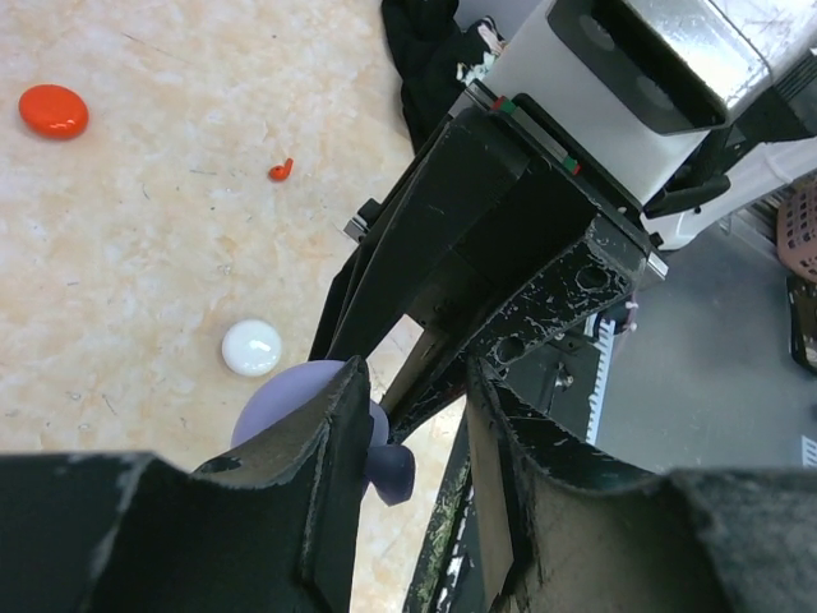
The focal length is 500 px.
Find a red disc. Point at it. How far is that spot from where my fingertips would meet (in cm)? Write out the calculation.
Where the fingertips would meet: pixel (418, 371), depth ≈ 14.9 cm
Red disc: pixel (52, 109), depth ≈ 42.0 cm
Ahead = object depth - fingertip depth = 42.0 - 14.9 = 27.1 cm
Right of the fingertips ≈ -30.9 cm
Down from the fingertips ≈ -18.8 cm
Distance = sqrt(ahead^2 + right^2 + down^2) = sqrt(27.1^2 + (-30.9)^2 + (-18.8)^2) = 45.2 cm
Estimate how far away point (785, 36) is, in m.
0.084
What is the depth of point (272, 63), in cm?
55.1
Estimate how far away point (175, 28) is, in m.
0.515
